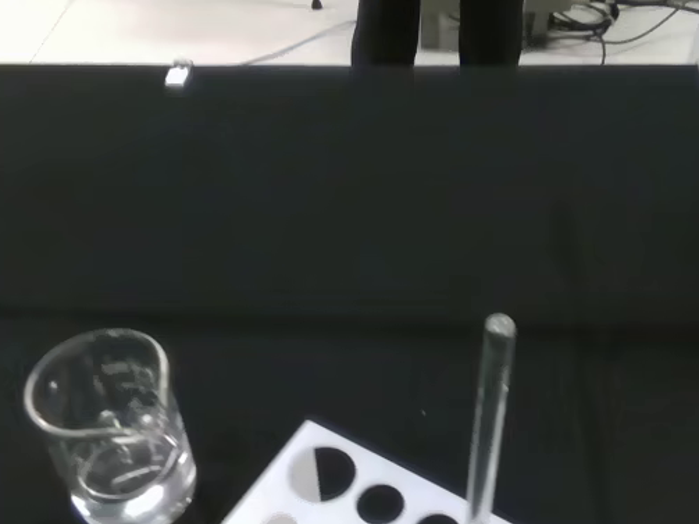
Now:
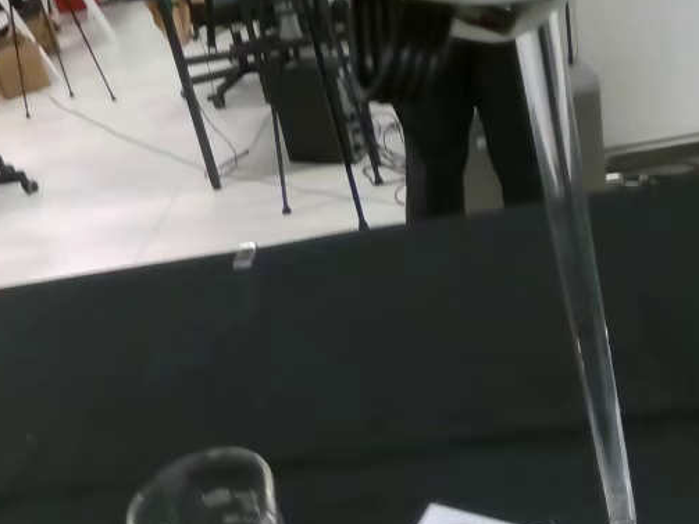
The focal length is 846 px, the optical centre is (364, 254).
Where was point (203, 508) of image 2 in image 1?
[101, 378]
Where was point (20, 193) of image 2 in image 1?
out of view
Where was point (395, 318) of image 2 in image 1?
[318, 178]
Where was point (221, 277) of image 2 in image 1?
[151, 94]
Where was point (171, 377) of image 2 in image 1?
[88, 204]
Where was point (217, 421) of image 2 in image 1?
[129, 262]
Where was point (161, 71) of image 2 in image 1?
out of view
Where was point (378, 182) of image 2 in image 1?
out of view
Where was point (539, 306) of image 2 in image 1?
[458, 189]
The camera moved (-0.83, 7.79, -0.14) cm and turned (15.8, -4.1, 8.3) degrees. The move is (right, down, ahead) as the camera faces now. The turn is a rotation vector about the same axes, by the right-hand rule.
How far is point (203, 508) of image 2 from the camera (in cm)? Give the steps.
Same point in image 1: (101, 378)
Lens distortion: small
Corrected for the turn = (101, 378) rotated by (-15.8, 4.1, -8.3) degrees = (186, 664)
Parallax in y = 664 - 508 = 156 px
Pixels from centre = 664 - 254 = 410 px
Depth = (focal length * move down - pixels from centre * move ahead) / parallax = (846 * 7.79 - 410 * (-0.14)) / 156 = (6590.34 - (-57.4)) / 156 = 6647.74 / 156 = 42.6 cm
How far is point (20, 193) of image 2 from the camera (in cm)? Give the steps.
Same point in image 1: out of view, so can't triangulate
Depth ≈ 353.3 cm
